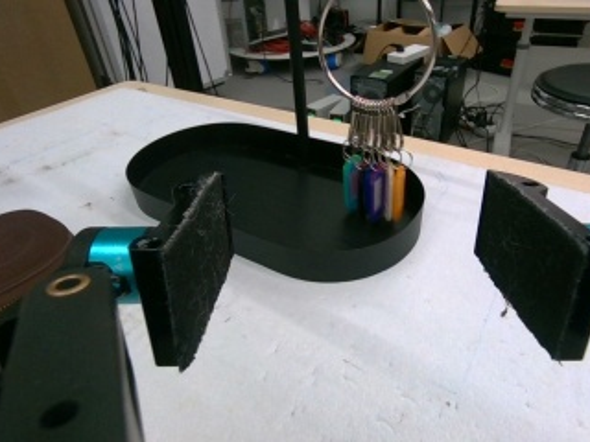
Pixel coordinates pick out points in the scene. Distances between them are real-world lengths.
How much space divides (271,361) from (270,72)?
285.5 centimetres

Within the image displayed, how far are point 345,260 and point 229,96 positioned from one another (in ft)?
7.96

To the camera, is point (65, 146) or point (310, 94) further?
point (310, 94)

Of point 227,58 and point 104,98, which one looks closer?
point 104,98

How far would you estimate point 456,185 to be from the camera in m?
0.38

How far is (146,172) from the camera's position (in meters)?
0.44

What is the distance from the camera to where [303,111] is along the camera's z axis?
1.266 feet

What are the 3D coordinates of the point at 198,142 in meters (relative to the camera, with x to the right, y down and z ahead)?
(-0.110, -0.091, 0.471)

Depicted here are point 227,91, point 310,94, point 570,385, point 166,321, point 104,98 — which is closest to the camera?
point 166,321

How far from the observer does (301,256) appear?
28.1 cm

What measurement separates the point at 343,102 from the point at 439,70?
1.534 ft

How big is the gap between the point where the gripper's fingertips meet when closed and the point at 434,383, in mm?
150

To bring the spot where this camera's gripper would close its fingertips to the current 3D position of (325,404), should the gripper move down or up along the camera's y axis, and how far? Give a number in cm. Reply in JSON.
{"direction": "down", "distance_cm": 9.4}

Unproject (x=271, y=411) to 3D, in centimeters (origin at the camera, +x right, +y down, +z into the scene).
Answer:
(-1.2, 10.3, 21.7)

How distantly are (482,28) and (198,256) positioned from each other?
3037 millimetres

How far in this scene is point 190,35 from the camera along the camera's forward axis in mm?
1415

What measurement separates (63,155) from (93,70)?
165.9 centimetres

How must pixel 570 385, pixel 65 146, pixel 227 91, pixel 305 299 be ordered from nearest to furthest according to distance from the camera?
pixel 570 385, pixel 305 299, pixel 65 146, pixel 227 91

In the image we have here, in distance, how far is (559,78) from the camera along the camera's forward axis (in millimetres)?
935

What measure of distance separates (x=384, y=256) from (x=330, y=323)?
0.06m

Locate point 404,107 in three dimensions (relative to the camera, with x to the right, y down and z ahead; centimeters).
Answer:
(48.3, -49.6, 172.3)

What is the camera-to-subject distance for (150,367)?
9.76 inches

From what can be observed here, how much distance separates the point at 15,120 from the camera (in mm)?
660

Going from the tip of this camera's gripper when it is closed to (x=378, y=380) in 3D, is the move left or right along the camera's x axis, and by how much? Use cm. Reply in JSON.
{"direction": "right", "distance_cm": 3.1}

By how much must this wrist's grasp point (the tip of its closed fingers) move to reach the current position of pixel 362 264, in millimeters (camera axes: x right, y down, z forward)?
(31, 24, 169)

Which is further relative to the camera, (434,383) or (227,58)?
(227,58)

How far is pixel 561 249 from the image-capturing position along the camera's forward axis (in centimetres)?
7.5
